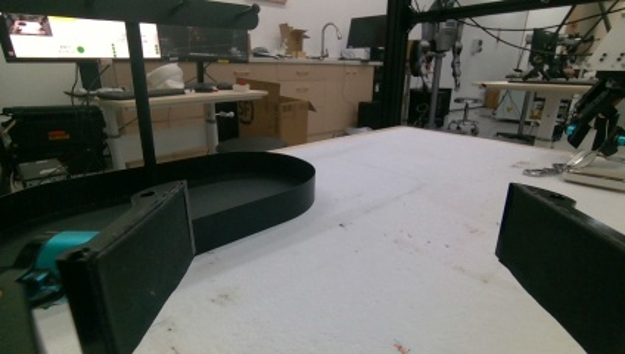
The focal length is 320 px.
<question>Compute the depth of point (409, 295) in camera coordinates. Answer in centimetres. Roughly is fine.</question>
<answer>about 20 centimeters</answer>
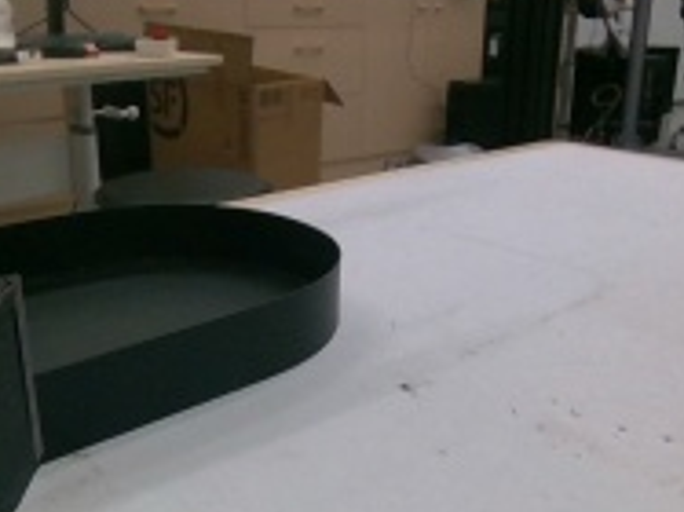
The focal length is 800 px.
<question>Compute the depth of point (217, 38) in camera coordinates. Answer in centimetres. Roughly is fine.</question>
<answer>about 224 centimeters</answer>
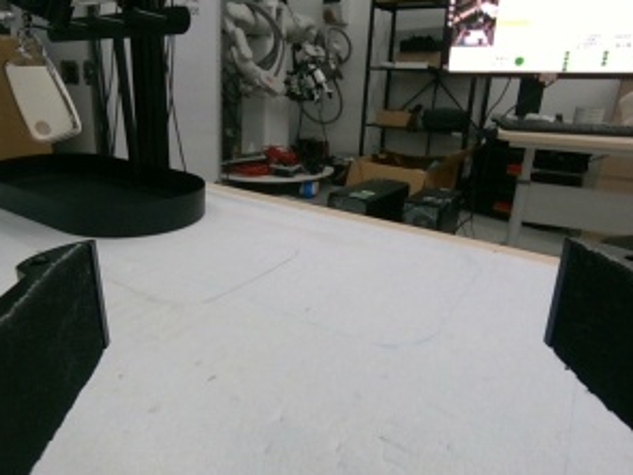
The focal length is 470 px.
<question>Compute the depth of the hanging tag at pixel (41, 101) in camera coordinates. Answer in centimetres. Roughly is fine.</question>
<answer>about 35 centimeters</answer>
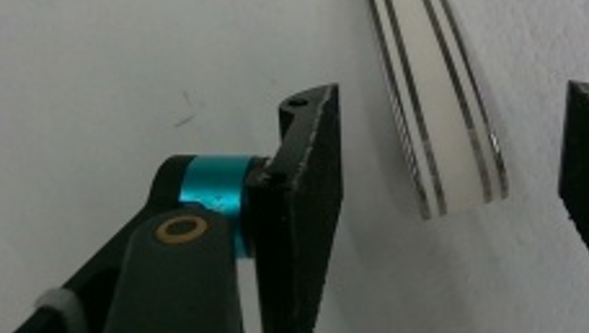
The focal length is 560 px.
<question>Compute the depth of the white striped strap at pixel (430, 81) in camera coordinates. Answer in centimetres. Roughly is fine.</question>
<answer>about 11 centimeters</answer>
